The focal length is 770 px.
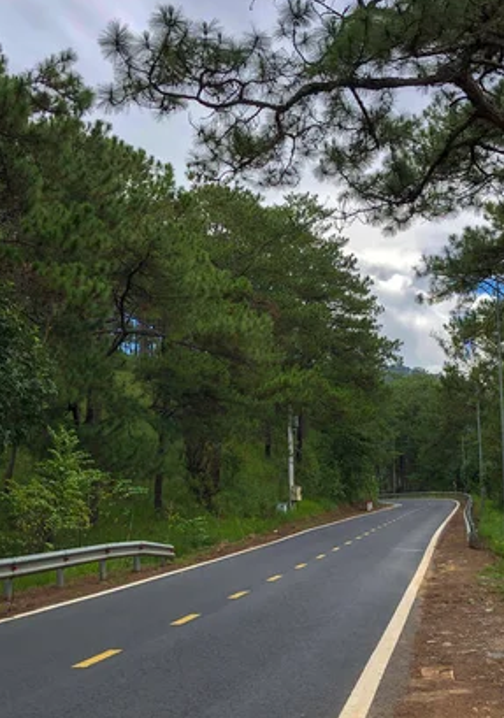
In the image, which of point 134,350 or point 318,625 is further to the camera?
point 134,350

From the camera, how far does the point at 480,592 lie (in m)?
13.4

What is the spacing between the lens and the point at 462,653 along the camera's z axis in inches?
327

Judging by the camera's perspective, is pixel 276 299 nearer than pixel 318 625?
No

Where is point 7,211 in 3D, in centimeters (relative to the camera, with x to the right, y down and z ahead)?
(-424, -256, 1325)

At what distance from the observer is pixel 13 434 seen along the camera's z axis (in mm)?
16334

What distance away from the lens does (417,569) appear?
1742 cm

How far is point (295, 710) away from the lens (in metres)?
6.23

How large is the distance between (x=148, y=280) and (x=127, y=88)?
11.7m

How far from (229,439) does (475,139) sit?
22.6m

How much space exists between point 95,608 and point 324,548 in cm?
1250

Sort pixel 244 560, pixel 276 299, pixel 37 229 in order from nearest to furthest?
pixel 37 229, pixel 244 560, pixel 276 299

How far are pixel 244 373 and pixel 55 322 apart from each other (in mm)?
7634

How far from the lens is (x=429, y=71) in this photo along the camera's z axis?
25.8 feet

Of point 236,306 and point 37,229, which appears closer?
point 37,229

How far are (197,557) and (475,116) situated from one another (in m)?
14.9

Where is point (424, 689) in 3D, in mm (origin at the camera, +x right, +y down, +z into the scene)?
(1526, 2925, 6855)

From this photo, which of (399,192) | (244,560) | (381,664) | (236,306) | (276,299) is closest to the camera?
(381,664)

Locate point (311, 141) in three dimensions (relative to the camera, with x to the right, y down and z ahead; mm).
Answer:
(720, -2626, 9155)

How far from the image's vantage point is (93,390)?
67.8 ft

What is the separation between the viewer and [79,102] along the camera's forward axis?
38.8 feet

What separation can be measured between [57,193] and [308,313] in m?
23.4

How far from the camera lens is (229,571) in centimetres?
1677
